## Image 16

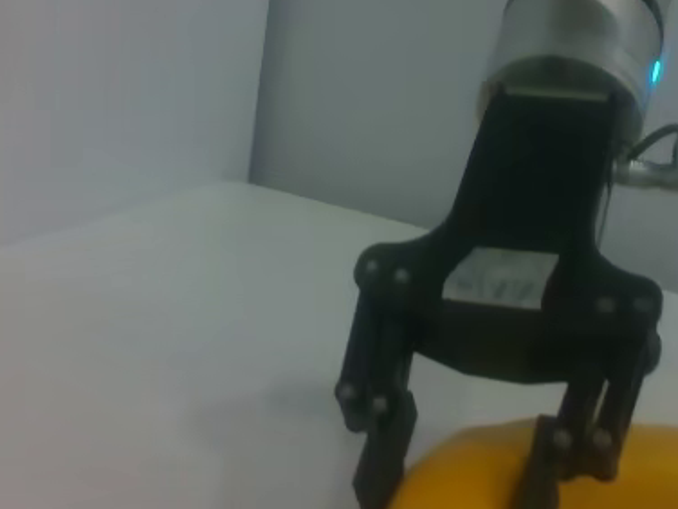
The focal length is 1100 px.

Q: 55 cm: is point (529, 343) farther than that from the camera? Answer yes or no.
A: No.
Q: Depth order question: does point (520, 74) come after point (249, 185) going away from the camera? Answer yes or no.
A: No.
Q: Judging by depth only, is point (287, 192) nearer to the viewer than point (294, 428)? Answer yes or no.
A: No.
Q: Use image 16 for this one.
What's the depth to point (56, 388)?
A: 52.8 cm.
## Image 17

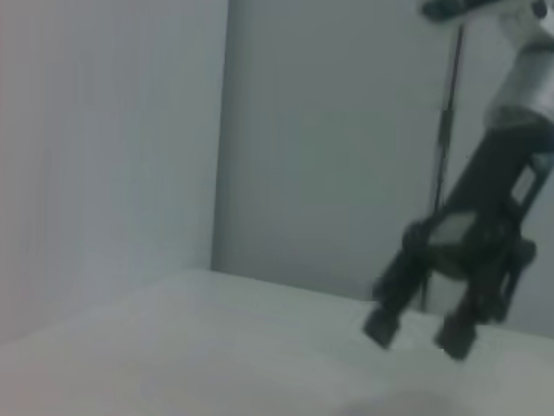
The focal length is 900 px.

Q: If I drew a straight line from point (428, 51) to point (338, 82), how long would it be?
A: 9.6 cm.
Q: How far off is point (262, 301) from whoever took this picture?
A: 88.0 cm.
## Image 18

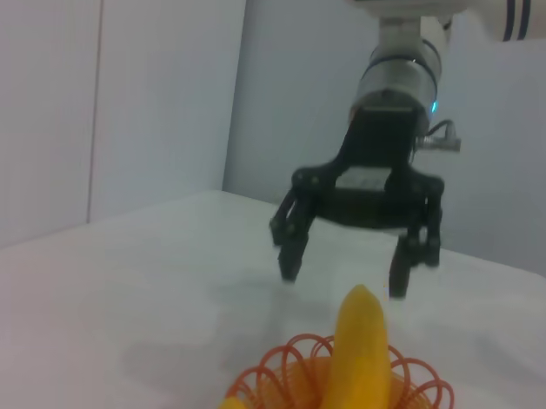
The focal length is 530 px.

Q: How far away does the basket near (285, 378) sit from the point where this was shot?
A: 35.9 cm.
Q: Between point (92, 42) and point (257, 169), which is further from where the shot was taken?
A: Point (257, 169).
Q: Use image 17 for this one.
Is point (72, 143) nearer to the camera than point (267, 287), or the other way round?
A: Point (72, 143).
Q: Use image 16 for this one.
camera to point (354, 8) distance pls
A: 91.9 cm.
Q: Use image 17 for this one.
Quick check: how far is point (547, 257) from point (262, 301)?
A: 27.5 cm.
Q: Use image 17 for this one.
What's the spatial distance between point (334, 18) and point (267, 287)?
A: 28.2 cm.
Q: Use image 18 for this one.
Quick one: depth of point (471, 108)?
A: 82.0 cm.
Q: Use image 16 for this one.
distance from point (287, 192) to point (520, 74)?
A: 58.0 cm.
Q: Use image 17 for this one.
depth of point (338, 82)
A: 91.7 cm.
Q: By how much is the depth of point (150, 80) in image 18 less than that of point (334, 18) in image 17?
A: 19.2 cm.
